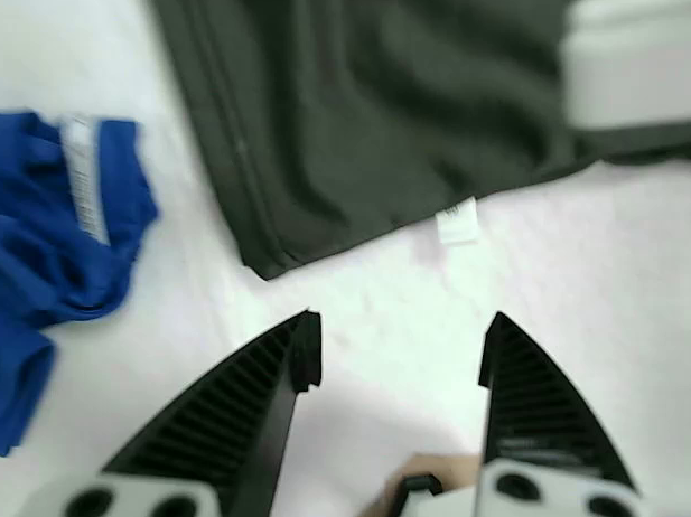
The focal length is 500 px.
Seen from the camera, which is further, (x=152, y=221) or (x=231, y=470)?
(x=152, y=221)

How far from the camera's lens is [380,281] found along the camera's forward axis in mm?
223

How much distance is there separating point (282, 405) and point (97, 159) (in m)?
0.153

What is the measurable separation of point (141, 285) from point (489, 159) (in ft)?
0.536

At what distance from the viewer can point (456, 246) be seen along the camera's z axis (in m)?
0.216

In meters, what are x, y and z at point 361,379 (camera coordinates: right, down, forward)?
(0.007, 0.056, 0.233)

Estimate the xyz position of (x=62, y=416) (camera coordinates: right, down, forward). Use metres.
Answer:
(-0.141, 0.079, 0.253)

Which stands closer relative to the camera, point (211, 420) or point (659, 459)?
point (211, 420)

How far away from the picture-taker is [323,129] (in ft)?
0.660

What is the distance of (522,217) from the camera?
0.211 m

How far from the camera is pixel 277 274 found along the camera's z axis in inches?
8.14

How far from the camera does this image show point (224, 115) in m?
0.202

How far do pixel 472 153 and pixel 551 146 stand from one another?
2.9 cm

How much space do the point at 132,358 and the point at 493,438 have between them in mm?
202

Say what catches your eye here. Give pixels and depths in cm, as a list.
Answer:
- crumpled blue shirt (52, 256): 20.5 cm

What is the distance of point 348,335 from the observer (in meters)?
0.229

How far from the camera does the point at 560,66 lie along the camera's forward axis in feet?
0.635

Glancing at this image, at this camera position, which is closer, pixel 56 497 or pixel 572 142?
pixel 56 497
